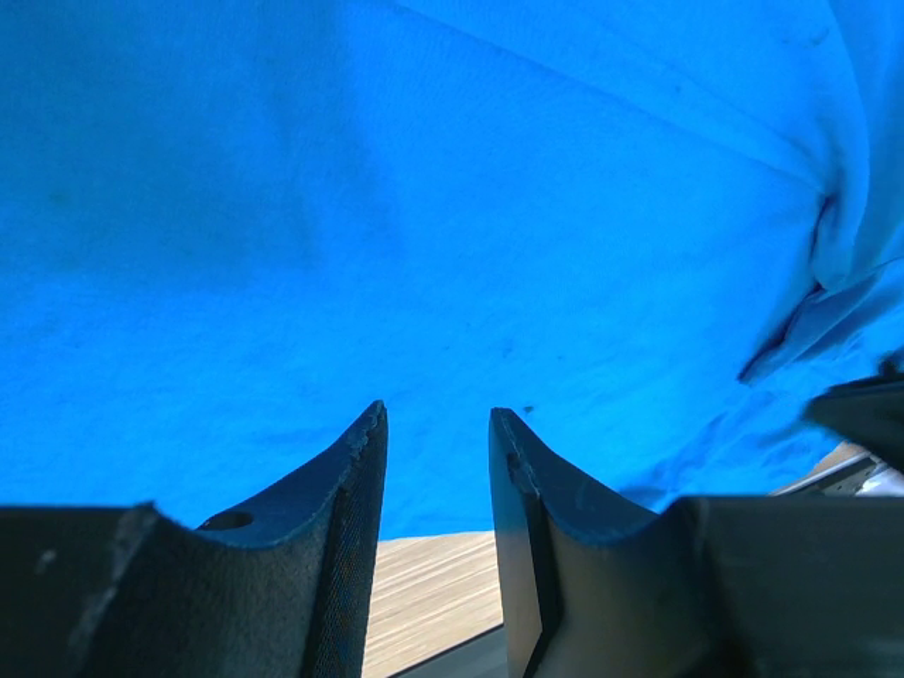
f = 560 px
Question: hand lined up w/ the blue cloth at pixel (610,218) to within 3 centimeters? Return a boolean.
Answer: false

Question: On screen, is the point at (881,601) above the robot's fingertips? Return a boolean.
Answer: false

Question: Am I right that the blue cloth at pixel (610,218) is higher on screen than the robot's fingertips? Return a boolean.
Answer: true

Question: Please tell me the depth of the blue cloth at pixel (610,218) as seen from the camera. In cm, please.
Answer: 21.9 centimeters

